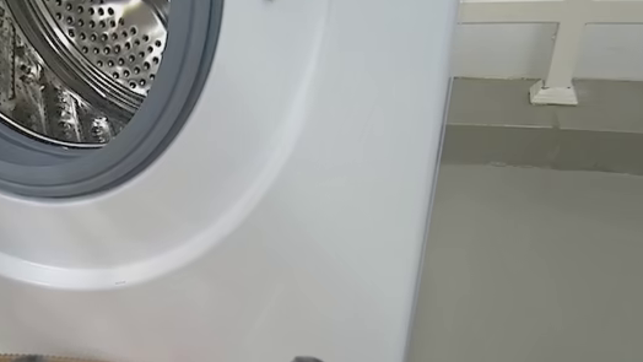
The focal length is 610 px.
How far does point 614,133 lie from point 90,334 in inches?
39.74

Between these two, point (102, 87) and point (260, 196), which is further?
point (102, 87)

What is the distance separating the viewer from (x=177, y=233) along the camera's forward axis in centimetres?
47.2

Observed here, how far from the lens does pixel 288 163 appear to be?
41.3 centimetres

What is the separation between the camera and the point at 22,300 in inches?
20.44

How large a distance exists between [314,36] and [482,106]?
39.34 inches

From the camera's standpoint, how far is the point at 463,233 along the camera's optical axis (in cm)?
106.1

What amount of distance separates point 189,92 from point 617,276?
748mm

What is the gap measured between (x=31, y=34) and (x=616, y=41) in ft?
3.768

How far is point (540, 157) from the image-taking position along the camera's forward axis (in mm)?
1262

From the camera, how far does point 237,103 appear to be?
0.424 meters

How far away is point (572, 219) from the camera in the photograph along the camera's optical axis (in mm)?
1107

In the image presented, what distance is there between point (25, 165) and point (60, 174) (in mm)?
40

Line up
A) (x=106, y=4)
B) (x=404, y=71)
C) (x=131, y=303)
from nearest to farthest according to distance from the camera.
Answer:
(x=404, y=71) < (x=131, y=303) < (x=106, y=4)

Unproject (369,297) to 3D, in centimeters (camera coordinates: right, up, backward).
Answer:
(3.5, -8.2, -44.9)

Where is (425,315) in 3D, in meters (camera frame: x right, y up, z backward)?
(0.136, -0.179, -0.845)

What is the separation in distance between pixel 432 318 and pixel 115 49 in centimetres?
55.5

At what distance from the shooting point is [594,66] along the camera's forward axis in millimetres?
1489

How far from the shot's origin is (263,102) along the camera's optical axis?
16.48 inches

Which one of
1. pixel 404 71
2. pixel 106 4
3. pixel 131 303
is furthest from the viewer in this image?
pixel 106 4

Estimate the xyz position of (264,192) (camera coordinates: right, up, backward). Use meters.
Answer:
(-0.038, -0.007, -0.426)

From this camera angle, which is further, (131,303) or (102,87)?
(102,87)

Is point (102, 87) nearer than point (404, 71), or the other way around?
point (404, 71)
